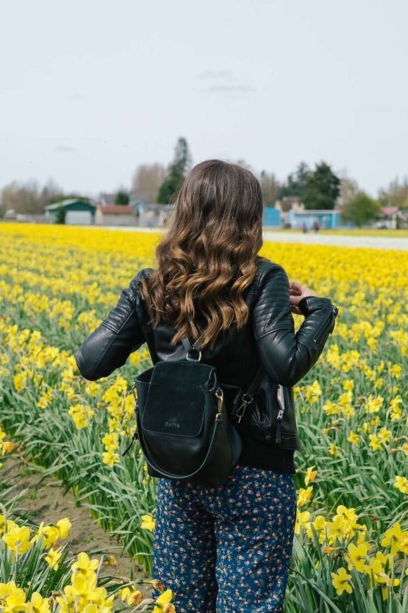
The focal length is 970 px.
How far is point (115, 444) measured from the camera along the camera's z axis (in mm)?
4211

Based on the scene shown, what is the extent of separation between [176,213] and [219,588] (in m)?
1.06

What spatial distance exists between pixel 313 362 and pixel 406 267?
1609 cm

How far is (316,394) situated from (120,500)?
5.15 ft

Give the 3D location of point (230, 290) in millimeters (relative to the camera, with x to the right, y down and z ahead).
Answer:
(69, -42, 2531)

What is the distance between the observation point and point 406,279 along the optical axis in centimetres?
1539

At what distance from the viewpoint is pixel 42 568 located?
11.2 ft

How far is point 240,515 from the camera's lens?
8.61 ft

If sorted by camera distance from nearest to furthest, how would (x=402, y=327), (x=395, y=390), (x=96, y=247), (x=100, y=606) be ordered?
1. (x=100, y=606)
2. (x=395, y=390)
3. (x=402, y=327)
4. (x=96, y=247)

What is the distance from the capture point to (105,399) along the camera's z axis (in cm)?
516

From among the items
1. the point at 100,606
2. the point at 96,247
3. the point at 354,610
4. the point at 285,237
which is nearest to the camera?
the point at 100,606

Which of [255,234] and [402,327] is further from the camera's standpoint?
[402,327]

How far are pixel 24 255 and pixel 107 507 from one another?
21292mm

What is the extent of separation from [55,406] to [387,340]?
3.79 meters

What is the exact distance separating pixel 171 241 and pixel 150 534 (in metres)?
2.06

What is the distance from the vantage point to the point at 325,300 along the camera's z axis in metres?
2.82

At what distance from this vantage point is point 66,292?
47.2ft

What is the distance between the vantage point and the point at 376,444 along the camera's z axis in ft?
14.2

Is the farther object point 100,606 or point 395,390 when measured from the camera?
point 395,390

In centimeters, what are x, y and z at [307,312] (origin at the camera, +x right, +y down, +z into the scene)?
(29, 2, 272)

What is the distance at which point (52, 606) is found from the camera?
290cm

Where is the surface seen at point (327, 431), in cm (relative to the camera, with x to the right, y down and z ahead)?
(63, 63, 491)

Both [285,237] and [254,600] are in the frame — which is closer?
[254,600]
